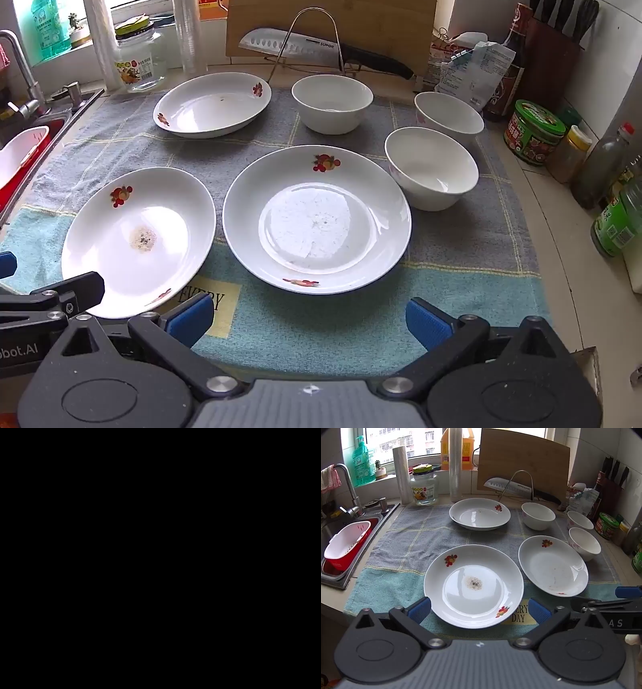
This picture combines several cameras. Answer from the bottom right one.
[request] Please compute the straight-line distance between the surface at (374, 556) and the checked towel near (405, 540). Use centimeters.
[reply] Around 10.0 cm.
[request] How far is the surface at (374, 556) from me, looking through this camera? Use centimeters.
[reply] About 32.0 cm from the camera.
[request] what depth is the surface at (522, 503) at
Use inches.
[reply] The camera is 22.0 in from the surface at (522, 503).
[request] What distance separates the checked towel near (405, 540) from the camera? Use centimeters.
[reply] It's about 37.6 cm away.
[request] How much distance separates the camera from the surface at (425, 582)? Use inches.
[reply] It's about 10.1 in away.
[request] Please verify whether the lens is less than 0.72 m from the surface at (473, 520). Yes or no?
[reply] yes
